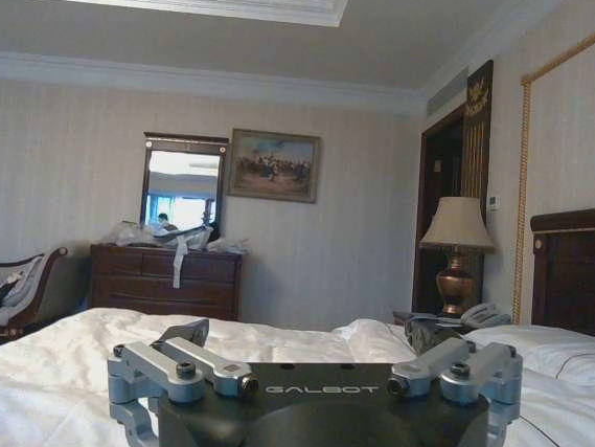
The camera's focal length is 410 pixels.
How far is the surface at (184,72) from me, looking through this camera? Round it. I'd estimate 3.8 meters.
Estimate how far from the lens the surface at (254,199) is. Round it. Approximately 3.8 meters.
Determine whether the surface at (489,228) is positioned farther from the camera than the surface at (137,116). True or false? false
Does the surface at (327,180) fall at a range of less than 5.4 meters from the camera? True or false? true
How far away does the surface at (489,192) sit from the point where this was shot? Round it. Around 2.6 meters.
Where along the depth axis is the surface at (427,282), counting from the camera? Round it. Approximately 3.7 meters.
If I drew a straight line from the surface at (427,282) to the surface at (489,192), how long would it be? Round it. The distance is about 1.3 meters.
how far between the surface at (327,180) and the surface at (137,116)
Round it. They're about 1.8 meters apart.
